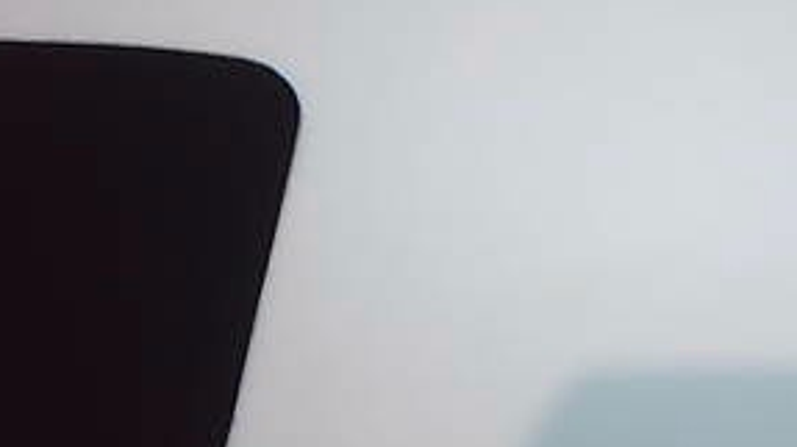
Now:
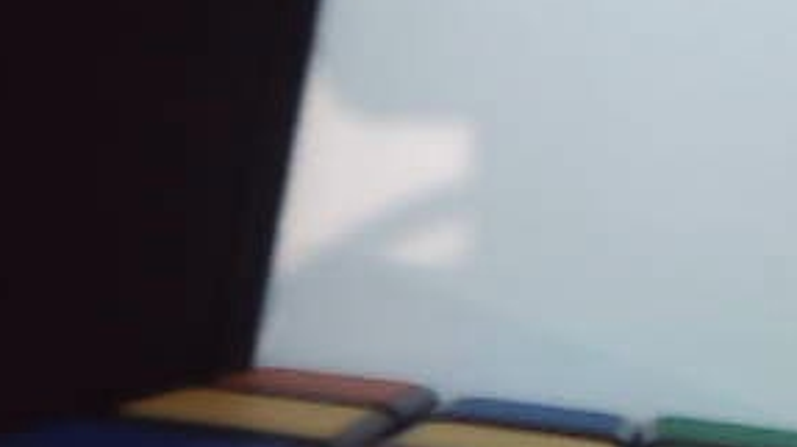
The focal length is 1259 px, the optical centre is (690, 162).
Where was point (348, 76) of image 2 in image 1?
[256, 416]
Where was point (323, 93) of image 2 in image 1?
[242, 425]
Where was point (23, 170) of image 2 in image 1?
out of view
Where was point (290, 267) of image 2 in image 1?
out of view
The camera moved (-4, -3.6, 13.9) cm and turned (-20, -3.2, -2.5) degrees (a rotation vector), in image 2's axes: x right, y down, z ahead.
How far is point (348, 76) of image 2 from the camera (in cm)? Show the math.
Same point in image 1: (256, 416)
Lens distortion: small
Without the rotation = (256, 416) rotated by (20, 3.2, 2.5) degrees = (335, -46)
Disparity in y = -46 − 76 = -122 px
Pixels from centre = -46 − 162 = -208 px
Depth = (focal length × move down − pixels from centre × move ahead) ÷ disparity = (1259 × (-3.6) − (-208) × 13.9) ÷ (-122) = (-4532.4 − (-2891.2)) ÷ (-122) = -1641.2 ÷ (-122) = 13.5 cm
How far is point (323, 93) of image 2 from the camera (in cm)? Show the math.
Same point in image 1: (242, 425)
Lens distortion: small
Without the rotation = (242, 425) rotated by (20, 3.2, 2.5) degrees = (323, -38)
Disparity in y = -38 − 93 = -131 px
Pixels from centre = -38 − 162 = -200 px
Depth = (focal length × move down − pixels from centre × move ahead) ÷ disparity = (1259 × (-3.6) − (-200) × 13.9) ÷ (-131) = (-4532.4 − (-2780)) ÷ (-131) = -1752.4 ÷ (-131) = 13.4 cm
